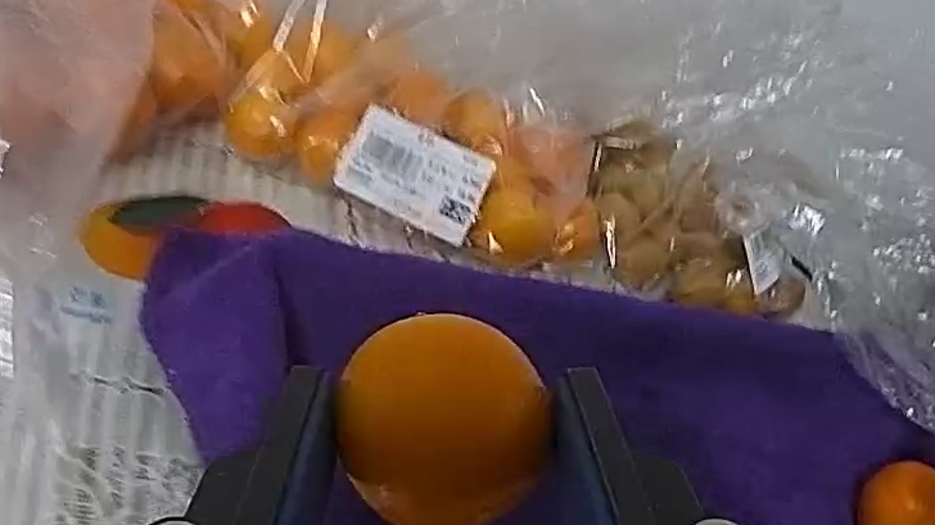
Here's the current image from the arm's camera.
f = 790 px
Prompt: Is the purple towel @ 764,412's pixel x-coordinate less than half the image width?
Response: no

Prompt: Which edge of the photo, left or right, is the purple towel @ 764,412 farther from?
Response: left

